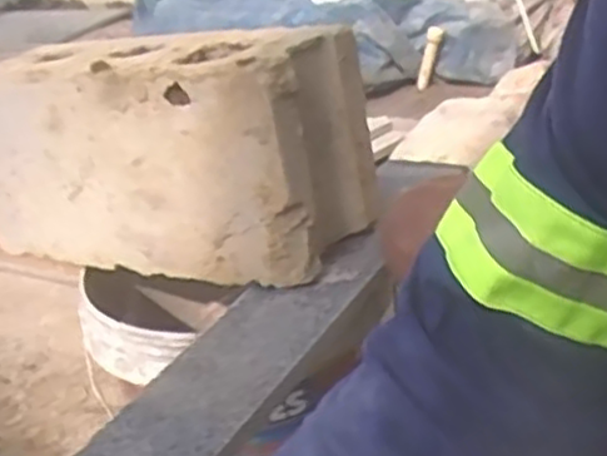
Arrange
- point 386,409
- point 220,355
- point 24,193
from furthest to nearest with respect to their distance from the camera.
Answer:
point 24,193 > point 220,355 > point 386,409

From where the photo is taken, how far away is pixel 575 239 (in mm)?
295

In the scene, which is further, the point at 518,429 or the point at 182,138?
the point at 182,138

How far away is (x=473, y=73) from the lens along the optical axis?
1.947 m

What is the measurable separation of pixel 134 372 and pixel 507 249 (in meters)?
0.483

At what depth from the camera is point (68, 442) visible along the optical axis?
107.9 centimetres

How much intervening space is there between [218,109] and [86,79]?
0.143m

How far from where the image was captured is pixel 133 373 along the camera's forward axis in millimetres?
728

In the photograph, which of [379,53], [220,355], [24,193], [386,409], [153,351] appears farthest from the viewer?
[379,53]

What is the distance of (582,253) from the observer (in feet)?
0.972

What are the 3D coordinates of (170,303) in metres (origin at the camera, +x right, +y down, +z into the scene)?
(-0.153, 0.087, 0.958)

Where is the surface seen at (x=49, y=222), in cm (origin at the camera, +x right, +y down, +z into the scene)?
(-24.8, -0.6, 81.5)

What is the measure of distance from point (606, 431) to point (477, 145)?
115.8cm

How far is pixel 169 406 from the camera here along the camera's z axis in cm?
57.9

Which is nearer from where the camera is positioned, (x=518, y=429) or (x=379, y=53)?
(x=518, y=429)

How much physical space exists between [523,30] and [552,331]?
1.793 m

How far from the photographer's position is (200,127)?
26.11 inches

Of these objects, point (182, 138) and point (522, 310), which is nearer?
point (522, 310)

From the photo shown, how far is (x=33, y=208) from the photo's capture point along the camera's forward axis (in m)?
0.817

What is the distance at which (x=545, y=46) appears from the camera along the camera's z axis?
1.969 m

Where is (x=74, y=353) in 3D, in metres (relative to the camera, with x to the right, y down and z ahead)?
(-0.345, 0.190, 1.259)

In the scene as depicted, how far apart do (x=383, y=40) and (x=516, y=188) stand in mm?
1598

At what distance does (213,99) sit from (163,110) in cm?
5.8
